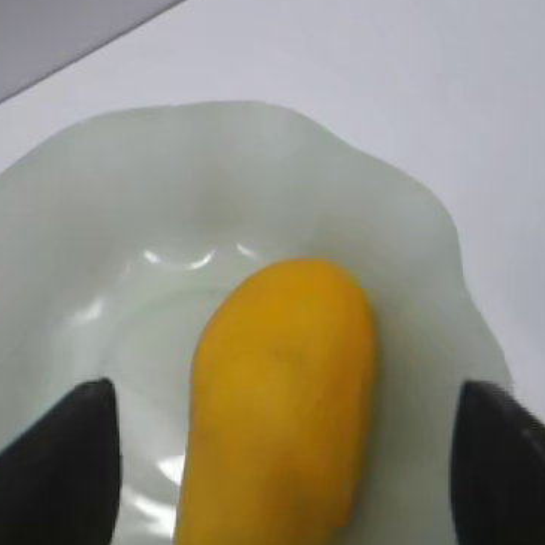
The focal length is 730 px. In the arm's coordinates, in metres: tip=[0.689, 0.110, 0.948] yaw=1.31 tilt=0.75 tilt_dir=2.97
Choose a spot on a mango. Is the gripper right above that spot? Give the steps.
Mango: pixel (279, 412)
Spot straight below the gripper: (305, 489)
Offset right in the image ≈ -0.008 m
Offset up in the image ≈ 0.023 m
Image right, in the arm's axes = (cos(yaw), sin(yaw)) = (cos(1.31), sin(1.31)) = (0.258, 0.966)
Image up, in the arm's axes = (-sin(yaw), cos(yaw)) = (-0.966, 0.258)
Move = offset right × image right + offset up × image up = -0.008 × (0.258, 0.966) + 0.023 × (-0.966, 0.258) = (-0.024, -0.002) m
New position = tip + move = (0.689, 0.110) + (-0.024, -0.002) = (0.665, 0.108) m
Length of the move = √((-0.024)² + (-0.002)²) = 0.024 m
Lined up (within 0.02 m)? 0.024 ≥ 0.02, so no
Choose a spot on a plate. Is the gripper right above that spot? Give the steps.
Plate: pixel (12, 248)
Spot straight below the gripper: (305, 489)
Offset right in the image ≈ -0.111 m
Offset up in the image ≈ 0.087 m
Image right, in the arm's axes = (cos(yaw), sin(yaw)) = (cos(1.31), sin(1.31)) = (0.258, 0.966)
Image up, in the arm's axes = (-sin(yaw), cos(yaw)) = (-0.966, 0.258)
Move = offset right × image right + offset up × image up = -0.111 × (0.258, 0.966) + 0.087 × (-0.966, 0.258) = (-0.113, -0.085) m
New position = tip + move = (0.689, 0.110) + (-0.113, -0.085) = (0.576, 0.025) m
Length of the move = √((-0.113)² + (-0.085)²) = 0.141 m
Lined up (within 0.02 m)? 0.141 ≥ 0.02, so no
